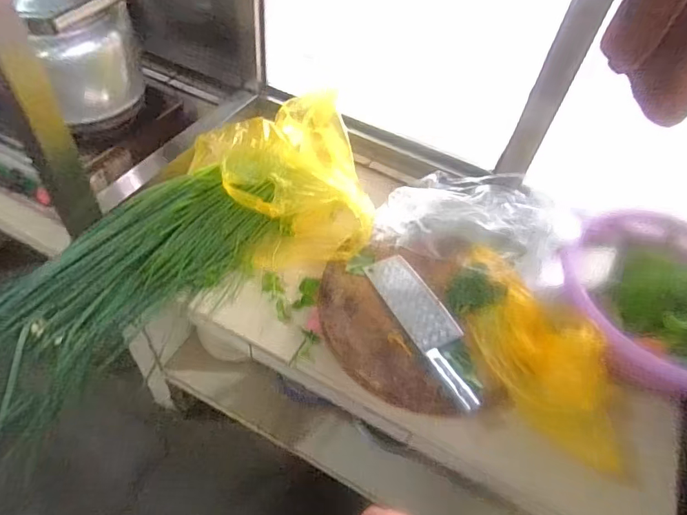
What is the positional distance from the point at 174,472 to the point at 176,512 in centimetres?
10.1

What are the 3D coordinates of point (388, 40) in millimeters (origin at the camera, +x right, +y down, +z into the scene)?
(101, -491, 1056)

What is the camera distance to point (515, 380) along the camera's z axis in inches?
28.84

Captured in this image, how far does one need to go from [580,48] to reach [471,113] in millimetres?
277

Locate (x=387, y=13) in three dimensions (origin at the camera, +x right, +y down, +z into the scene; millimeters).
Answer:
(95, -533, 1023)

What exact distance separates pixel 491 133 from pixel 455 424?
24.64 inches

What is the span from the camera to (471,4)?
0.93 metres

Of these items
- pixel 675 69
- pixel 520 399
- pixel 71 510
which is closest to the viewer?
pixel 675 69

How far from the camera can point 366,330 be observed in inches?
30.57

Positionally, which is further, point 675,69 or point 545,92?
point 545,92

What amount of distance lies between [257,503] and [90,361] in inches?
29.60

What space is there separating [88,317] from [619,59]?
35.22 inches

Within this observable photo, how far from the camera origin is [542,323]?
29.99 inches

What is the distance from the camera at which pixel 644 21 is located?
1.990 ft

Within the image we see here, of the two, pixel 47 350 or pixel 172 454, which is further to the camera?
pixel 172 454

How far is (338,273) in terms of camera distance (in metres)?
0.82

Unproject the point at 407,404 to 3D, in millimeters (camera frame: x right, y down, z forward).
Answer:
(100, 231, 734)

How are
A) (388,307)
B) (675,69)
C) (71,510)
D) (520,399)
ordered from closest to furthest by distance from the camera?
(675,69), (520,399), (388,307), (71,510)

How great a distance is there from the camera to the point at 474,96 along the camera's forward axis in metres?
1.00

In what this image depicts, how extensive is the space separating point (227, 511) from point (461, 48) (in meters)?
1.30

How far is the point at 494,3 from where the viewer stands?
2.945ft

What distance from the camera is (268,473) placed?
51.89 inches
